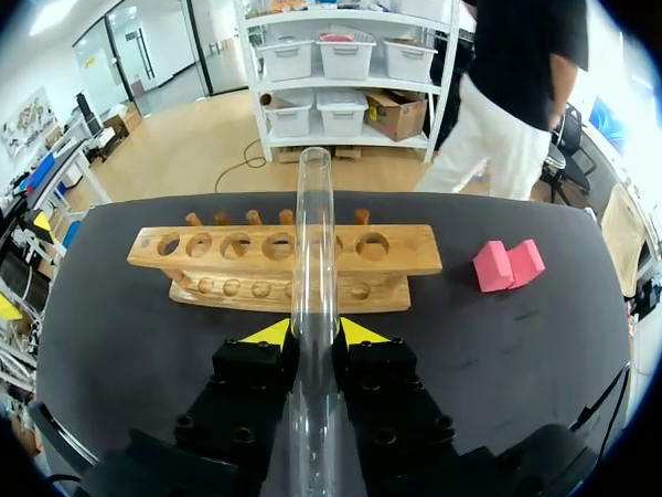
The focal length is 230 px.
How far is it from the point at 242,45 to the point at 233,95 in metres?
1.99

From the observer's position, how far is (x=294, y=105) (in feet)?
4.05

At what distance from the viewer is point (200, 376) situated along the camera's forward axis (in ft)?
0.56

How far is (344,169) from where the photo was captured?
1.46 m

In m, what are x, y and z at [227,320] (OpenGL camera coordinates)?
(-0.098, -0.071, -0.201)

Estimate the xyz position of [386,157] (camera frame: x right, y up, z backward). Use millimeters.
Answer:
(399, 640, -1532)

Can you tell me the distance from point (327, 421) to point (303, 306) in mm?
54

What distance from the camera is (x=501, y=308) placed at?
7.92 inches

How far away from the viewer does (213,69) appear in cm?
218.4

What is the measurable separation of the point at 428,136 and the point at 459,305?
62.66 inches

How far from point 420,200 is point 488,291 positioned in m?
0.14

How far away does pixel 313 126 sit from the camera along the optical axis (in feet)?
4.61

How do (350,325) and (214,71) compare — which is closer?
(350,325)

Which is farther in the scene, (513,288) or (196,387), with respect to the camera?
(513,288)

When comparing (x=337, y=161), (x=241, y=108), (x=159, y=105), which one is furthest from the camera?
(x=159, y=105)

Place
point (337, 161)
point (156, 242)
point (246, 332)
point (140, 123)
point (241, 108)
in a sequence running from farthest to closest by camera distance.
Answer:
point (140, 123) > point (241, 108) > point (337, 161) > point (246, 332) > point (156, 242)

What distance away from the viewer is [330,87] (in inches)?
52.54

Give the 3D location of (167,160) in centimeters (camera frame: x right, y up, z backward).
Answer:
(-151.4, 79.6, -165.6)

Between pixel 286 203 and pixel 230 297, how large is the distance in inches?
5.32

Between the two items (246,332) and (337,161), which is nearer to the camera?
(246,332)

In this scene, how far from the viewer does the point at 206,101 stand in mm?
2379

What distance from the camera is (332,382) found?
9.0cm

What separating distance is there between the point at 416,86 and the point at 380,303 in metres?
1.35
